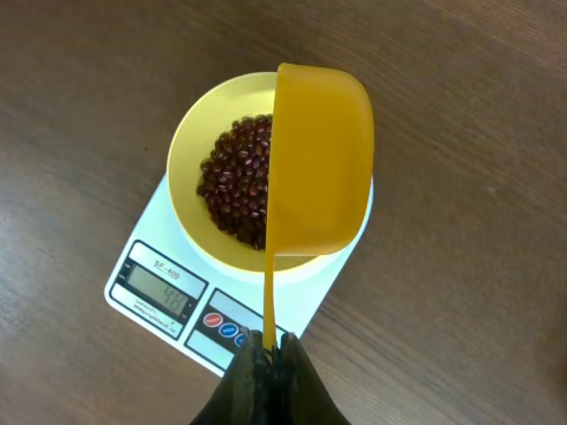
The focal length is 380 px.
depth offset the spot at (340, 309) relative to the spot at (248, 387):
240 mm
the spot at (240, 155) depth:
258 mm
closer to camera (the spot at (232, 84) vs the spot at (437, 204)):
The spot at (232, 84)
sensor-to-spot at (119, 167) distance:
323 mm
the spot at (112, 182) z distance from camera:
323 mm
